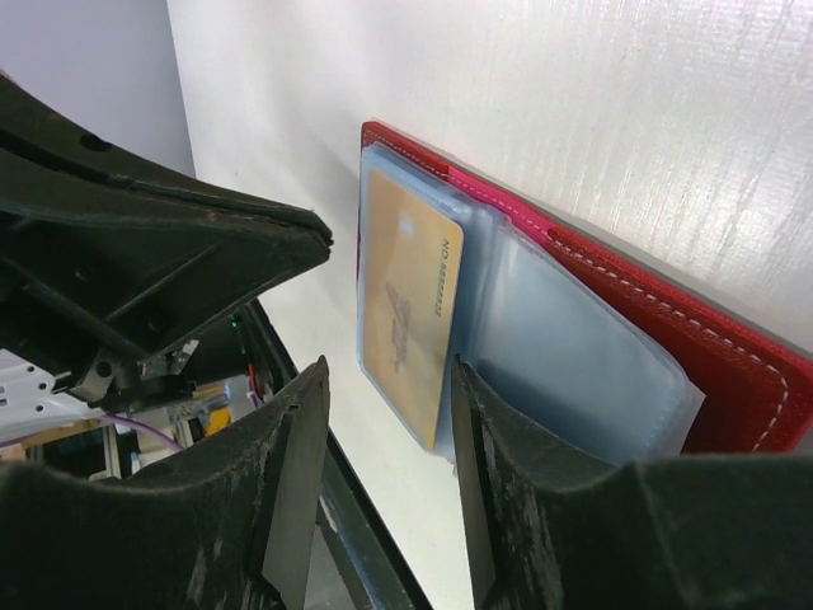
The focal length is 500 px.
1. Which way is the red cover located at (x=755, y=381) from the gripper, left or right?
With respect to the fingers, the red cover is located on the right.
2. how much left or right till im lined up with the gold card
[meters]
The sideways correction needed to align the end effector with the gold card is 0.007 m to the right.
3. Project the fingertip-to-gold card vector onto the approach axis: how long is it, in meters?
Ignoring sideways offset, the gold card is ahead of the fingertips along the approach axis by 0.029 m.
